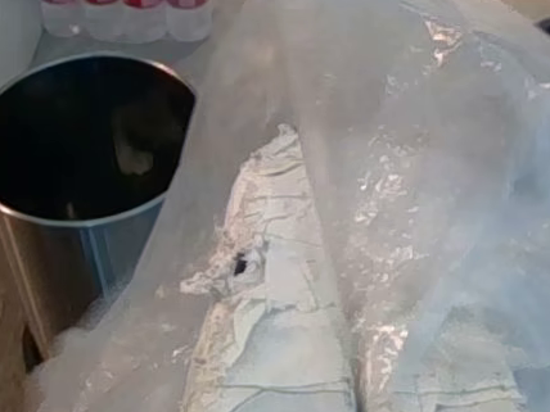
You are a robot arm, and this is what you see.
What depth would a depth sensor at the camera report for point (32,40)? Don't use digits.
one hundred nineteen centimetres
What depth would a depth sensor at the camera report for point (190,3)? Don't use digits.
one hundred eighteen centimetres
What depth would a depth sensor at the camera report for point (148,121)? Don't use digits.
seventy-six centimetres
What depth would a depth sensor at the camera report for point (130,39)? Don't use digits.
one hundred twenty-one centimetres
What depth would a depth sensor at the camera report for point (50,48)? Don't use digits.
one hundred twenty-one centimetres
What's the straight distance from point (32,40) over to point (148,121)? Don't use digits.
fifty-two centimetres
